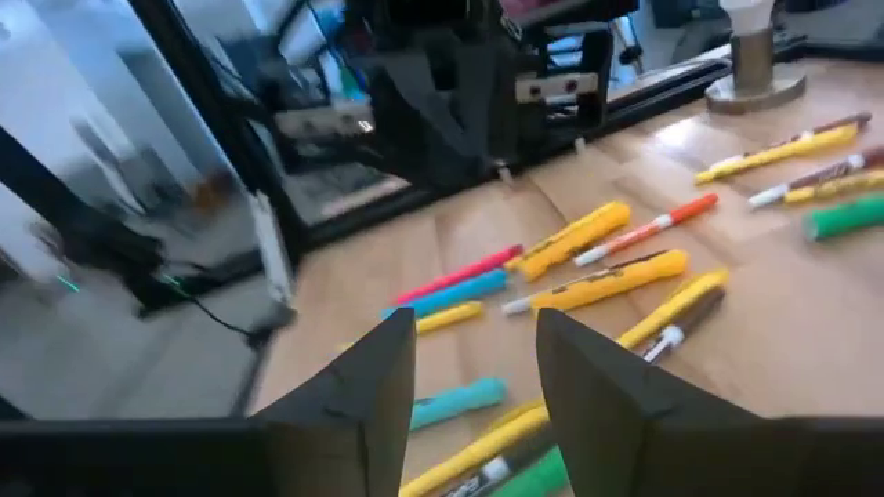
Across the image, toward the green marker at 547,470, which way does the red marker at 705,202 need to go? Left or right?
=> Left
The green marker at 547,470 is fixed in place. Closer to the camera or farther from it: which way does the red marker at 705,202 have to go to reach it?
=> Closer
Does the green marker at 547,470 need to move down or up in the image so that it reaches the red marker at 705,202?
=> Up
